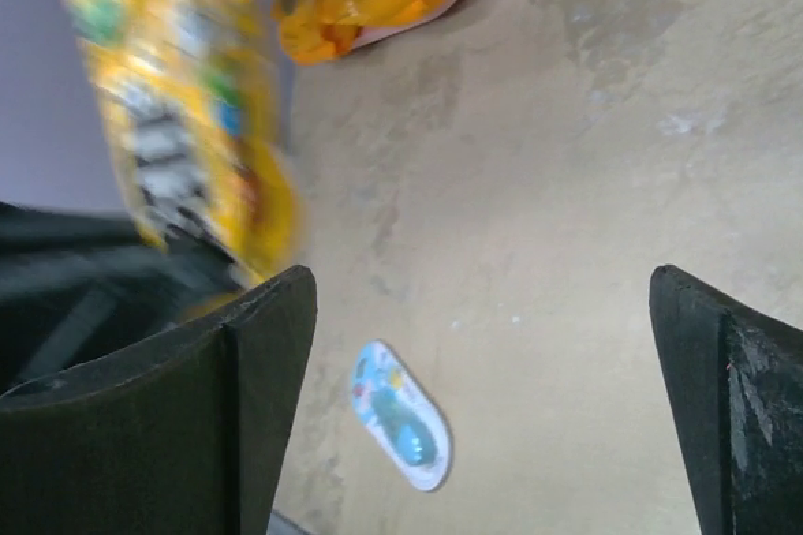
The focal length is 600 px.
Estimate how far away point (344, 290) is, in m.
0.64
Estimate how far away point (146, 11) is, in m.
0.17
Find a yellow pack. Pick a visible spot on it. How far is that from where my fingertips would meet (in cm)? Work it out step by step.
Where the fingertips would meet: pixel (482, 277), depth ≈ 15.0 cm
Yellow pack: pixel (182, 83), depth ≈ 17.4 cm
Ahead = object depth - fingertip depth = 17.4 - 15.0 = 2.4 cm
Right of the fingertips ≈ -8.9 cm
Down from the fingertips ≈ -5.4 cm
Total distance = sqrt(ahead^2 + right^2 + down^2) = sqrt(2.4^2 + (-8.9)^2 + (-5.4)^2) = 10.7 cm
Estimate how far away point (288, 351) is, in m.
0.13
